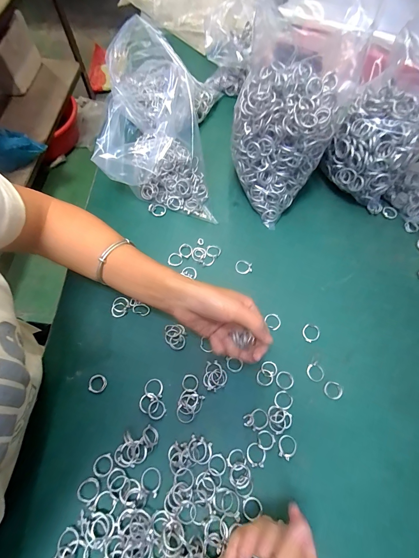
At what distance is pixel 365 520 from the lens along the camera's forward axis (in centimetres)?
29.2

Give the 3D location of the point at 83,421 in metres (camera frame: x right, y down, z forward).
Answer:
(-0.144, 0.162, 0.317)

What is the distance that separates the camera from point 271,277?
40.4 cm

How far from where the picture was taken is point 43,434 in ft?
1.014

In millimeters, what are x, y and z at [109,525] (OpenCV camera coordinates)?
(-99, 244, 276)

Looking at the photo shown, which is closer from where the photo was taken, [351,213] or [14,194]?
[14,194]

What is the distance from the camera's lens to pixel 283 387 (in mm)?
342

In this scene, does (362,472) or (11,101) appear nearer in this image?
(362,472)

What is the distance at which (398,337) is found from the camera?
376 mm

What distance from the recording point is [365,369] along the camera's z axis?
0.355 m

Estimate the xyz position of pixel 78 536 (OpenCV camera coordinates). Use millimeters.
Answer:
(-128, 251, 273)

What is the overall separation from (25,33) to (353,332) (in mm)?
1887

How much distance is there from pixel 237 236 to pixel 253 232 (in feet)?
0.085

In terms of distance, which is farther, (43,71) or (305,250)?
(43,71)

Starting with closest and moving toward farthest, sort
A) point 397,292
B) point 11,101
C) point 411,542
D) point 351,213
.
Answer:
point 411,542 < point 397,292 < point 351,213 < point 11,101

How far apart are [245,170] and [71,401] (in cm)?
38.6

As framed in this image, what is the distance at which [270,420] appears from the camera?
0.324 metres

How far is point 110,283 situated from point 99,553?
10.48 inches

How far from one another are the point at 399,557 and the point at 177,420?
0.847 feet

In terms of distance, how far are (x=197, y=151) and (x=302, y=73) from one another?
181mm

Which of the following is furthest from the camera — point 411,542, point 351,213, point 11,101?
point 11,101

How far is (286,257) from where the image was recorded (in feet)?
1.374

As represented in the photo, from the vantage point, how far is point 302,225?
1.469ft
